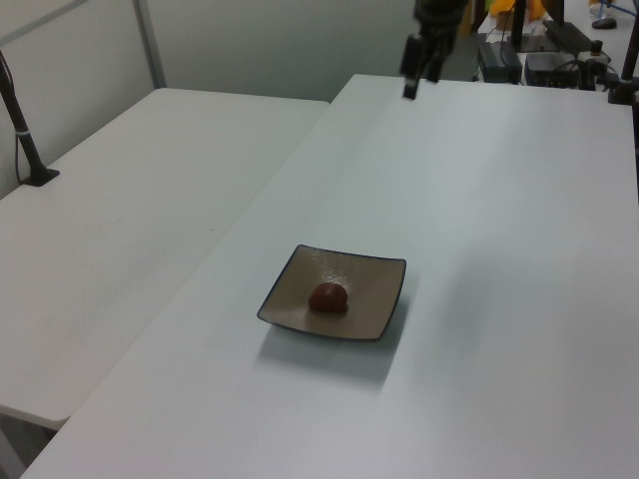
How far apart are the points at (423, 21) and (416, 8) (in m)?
0.03
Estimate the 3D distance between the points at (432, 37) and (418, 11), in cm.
4.3
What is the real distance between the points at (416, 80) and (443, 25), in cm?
8.9
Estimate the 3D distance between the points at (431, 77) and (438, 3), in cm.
16.4
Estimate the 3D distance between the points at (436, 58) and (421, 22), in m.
0.11
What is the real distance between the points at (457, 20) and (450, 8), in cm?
2.6
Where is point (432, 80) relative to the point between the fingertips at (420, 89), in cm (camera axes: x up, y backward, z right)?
2.2, -2.8, 2.5
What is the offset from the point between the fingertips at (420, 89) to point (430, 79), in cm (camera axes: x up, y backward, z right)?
2.4, -2.9, 2.2
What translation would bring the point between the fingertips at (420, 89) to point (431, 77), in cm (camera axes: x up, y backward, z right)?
2.7, -2.7, 2.3
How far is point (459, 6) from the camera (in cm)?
89.5
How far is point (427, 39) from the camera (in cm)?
91.8
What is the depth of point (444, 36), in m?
0.95
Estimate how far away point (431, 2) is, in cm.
89.2
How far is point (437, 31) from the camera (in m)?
0.93
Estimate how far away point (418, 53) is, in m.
0.91
